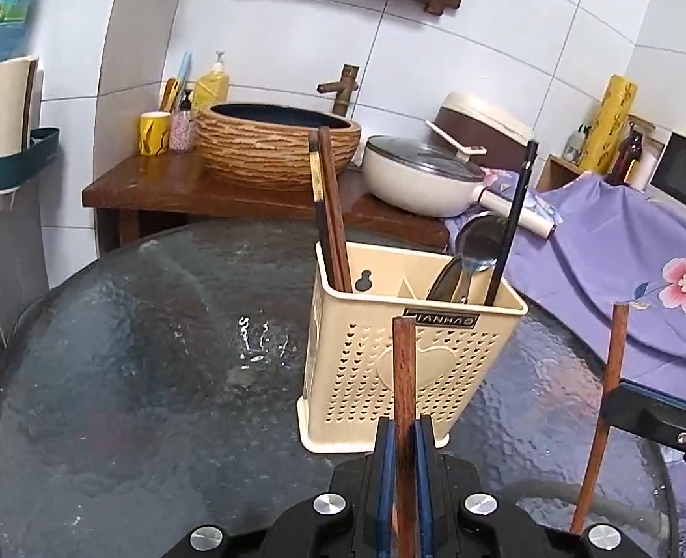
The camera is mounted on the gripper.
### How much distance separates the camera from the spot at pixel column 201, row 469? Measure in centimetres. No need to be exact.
around 27 cm

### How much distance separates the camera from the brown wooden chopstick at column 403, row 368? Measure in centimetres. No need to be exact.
around 12 cm

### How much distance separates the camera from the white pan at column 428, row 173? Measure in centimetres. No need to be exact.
around 77 cm

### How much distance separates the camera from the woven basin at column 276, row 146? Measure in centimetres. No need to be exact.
around 74 cm

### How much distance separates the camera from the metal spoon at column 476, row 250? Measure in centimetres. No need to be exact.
around 29 cm

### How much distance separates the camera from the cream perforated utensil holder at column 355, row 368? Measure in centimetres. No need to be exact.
around 26 cm

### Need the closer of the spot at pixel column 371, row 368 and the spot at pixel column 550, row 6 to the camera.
the spot at pixel column 371, row 368

